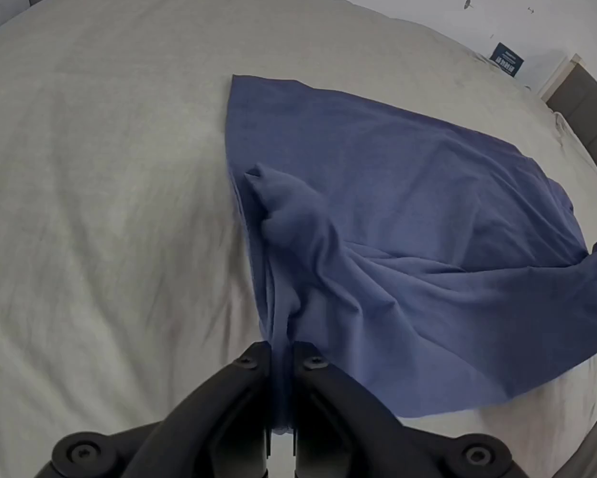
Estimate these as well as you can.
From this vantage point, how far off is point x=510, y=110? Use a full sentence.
The distance from the camera to point x=510, y=110 is 0.51 meters.
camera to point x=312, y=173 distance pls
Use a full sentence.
Point x=312, y=173 is at a depth of 0.23 meters.
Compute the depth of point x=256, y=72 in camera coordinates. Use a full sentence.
Relative to the camera, point x=256, y=72 sits at a depth of 0.28 meters.
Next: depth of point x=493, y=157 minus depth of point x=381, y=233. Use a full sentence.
From the viewpoint, point x=493, y=157 is farther than point x=381, y=233 by approximately 0.10 meters.
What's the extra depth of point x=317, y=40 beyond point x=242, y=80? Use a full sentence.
The depth of point x=317, y=40 exceeds that of point x=242, y=80 by 0.11 meters.
